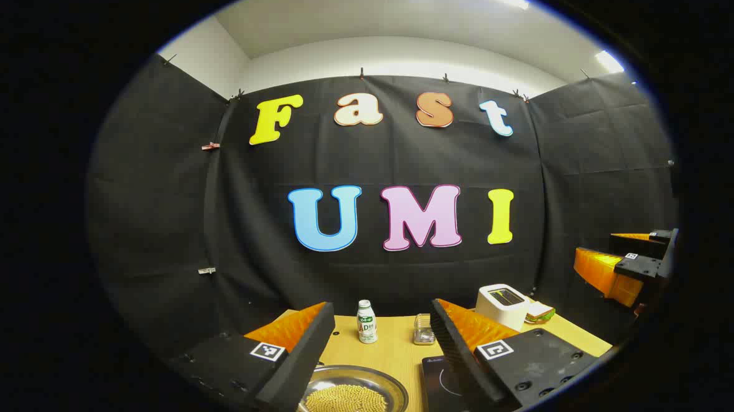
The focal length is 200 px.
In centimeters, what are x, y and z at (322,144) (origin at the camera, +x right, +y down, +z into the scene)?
(-20.2, -31.7, 85.5)

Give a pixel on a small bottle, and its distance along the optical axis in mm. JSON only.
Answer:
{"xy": [367, 321], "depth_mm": 528}

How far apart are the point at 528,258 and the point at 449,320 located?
1.079 meters

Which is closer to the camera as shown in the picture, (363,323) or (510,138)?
(363,323)

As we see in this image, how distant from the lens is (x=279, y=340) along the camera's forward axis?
7.5 cm

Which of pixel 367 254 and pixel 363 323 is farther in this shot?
pixel 367 254

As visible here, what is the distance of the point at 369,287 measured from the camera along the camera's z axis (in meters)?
0.809

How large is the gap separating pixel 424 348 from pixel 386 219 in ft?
1.917

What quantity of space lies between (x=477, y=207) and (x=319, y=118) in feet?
2.888

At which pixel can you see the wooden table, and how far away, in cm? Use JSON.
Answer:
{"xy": [394, 351], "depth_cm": 47.3}

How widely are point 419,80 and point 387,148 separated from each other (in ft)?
1.739

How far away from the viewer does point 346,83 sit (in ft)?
2.885

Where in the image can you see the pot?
(352, 397)

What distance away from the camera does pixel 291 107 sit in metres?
0.877

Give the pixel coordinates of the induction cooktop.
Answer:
(445, 386)

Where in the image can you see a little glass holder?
(424, 328)

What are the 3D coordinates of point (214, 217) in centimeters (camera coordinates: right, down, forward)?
(-79.7, 6.0, 82.2)

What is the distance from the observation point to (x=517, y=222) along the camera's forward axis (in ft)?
2.601

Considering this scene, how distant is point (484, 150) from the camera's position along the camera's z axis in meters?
0.828

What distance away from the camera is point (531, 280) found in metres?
0.759

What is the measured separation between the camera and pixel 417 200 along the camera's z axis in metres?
0.825
